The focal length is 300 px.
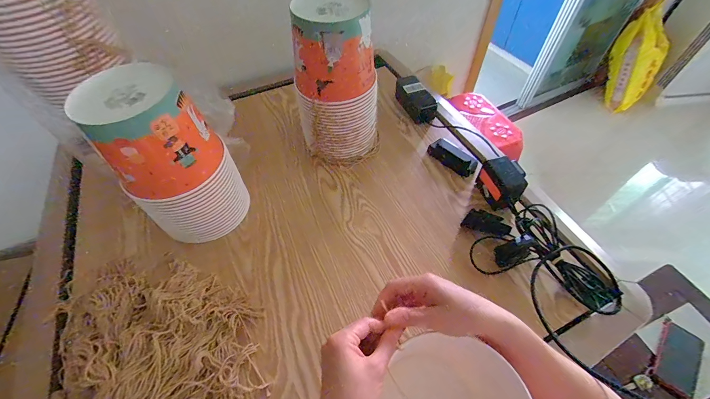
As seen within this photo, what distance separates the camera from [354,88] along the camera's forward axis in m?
0.543

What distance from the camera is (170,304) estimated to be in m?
0.436

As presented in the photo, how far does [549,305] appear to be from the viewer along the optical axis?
48.7 cm

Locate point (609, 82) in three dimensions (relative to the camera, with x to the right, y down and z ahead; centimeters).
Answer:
(159.1, -73.0, 189.7)

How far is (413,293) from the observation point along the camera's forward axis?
13.35 inches

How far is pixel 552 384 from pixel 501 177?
13.48 inches

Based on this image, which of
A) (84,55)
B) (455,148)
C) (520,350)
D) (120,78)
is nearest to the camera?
(520,350)

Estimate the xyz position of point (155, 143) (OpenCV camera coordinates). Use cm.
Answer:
(-25.8, -7.2, 39.1)

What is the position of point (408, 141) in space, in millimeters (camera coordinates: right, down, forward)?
(123, -134, 702)

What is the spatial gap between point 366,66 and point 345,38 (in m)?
0.070

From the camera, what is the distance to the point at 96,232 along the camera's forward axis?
0.572 metres

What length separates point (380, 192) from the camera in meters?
0.621

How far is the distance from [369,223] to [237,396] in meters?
0.334

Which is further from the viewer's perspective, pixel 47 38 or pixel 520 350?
pixel 47 38

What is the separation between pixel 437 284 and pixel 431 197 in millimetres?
295

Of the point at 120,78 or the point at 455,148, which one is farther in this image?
the point at 455,148

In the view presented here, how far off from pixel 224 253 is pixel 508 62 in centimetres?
271.7

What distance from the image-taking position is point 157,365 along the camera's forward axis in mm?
391

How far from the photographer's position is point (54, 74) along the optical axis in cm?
46.9

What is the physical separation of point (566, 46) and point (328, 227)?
2002mm

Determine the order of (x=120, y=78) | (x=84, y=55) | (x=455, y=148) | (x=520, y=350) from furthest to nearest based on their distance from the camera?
(x=455, y=148)
(x=84, y=55)
(x=120, y=78)
(x=520, y=350)

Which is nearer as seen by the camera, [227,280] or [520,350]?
[520,350]

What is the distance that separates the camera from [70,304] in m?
0.483
